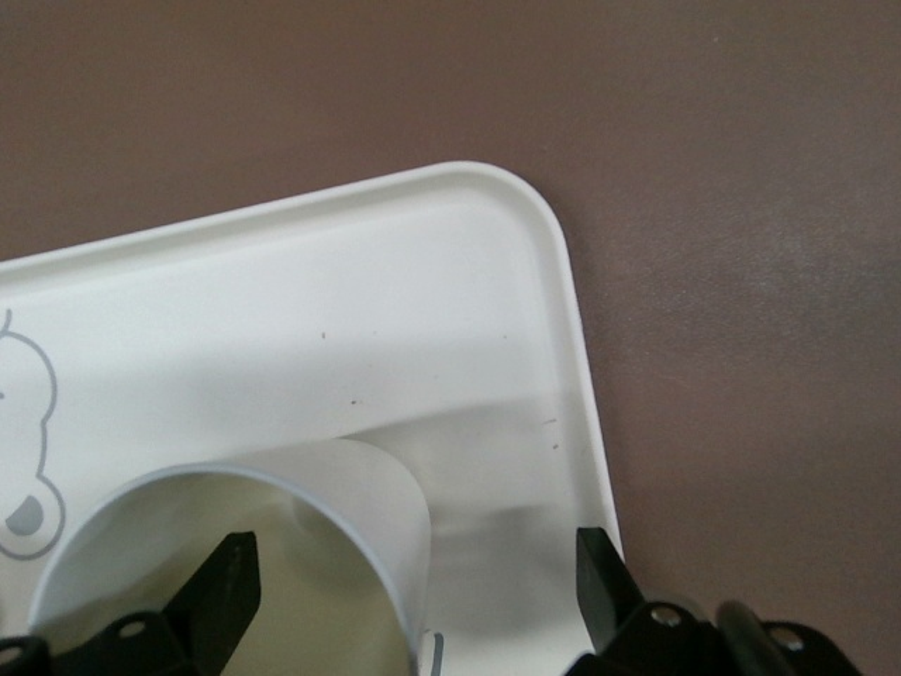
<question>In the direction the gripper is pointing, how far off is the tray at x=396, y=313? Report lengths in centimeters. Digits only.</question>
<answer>2.5</answer>
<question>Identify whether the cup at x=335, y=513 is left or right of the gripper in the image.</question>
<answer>left</answer>
